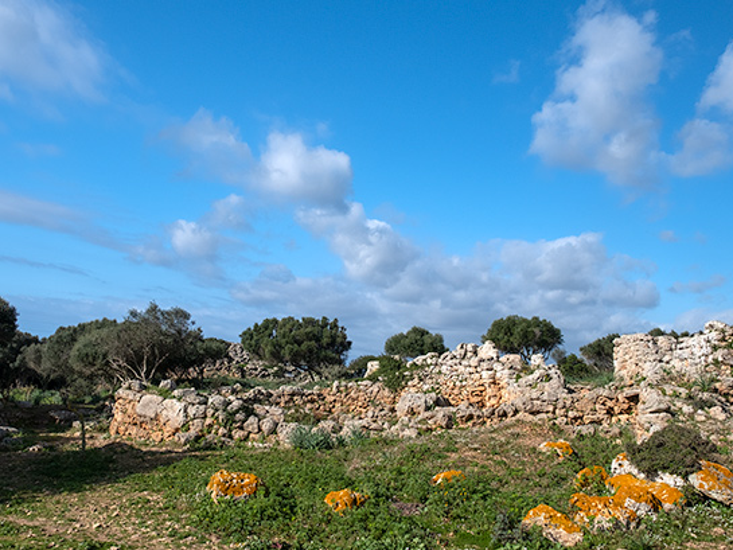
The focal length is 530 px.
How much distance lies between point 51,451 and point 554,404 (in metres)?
17.1

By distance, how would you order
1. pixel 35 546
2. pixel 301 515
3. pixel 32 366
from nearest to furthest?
pixel 35 546, pixel 301 515, pixel 32 366

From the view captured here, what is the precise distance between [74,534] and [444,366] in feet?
61.1

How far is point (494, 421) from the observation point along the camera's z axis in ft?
60.6

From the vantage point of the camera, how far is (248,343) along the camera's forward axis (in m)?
55.3

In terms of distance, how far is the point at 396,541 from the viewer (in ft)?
28.9

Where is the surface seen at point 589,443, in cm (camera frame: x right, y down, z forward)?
(600, 459, 1465)

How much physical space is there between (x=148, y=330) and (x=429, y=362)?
18269mm

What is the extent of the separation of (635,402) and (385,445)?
8.01m

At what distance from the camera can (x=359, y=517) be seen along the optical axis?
989 cm

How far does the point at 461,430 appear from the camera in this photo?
17470 mm

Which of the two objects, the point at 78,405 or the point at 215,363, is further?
the point at 215,363

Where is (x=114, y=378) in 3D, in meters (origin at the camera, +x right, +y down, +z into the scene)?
(-17.39, 7.22, 35.50)

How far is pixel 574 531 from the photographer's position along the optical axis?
8948 mm

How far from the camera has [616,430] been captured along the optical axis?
50.8 ft

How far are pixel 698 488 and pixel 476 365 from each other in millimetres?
14593

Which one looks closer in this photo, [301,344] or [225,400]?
[225,400]

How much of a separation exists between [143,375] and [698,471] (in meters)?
30.1

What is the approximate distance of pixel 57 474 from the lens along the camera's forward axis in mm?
14248

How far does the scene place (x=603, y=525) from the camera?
9.08 meters

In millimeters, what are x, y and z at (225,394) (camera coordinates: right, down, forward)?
(-6596, 5624, 24214)

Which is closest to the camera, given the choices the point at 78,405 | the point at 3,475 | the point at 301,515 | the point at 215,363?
the point at 301,515

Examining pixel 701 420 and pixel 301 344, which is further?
pixel 301 344
